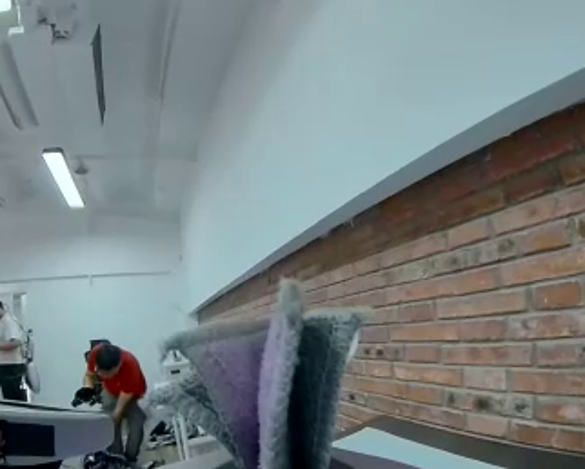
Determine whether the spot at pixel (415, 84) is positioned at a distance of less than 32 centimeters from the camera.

nope

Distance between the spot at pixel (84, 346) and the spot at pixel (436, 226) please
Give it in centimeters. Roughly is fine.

Somewhere around 419 centimeters.

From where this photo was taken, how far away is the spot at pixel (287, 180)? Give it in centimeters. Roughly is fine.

115 centimeters, roughly.

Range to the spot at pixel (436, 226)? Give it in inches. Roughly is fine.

It's roughly 27 inches from the lens.

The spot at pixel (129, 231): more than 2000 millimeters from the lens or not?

yep

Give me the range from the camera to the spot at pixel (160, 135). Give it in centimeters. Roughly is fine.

Looks like 273 centimeters.

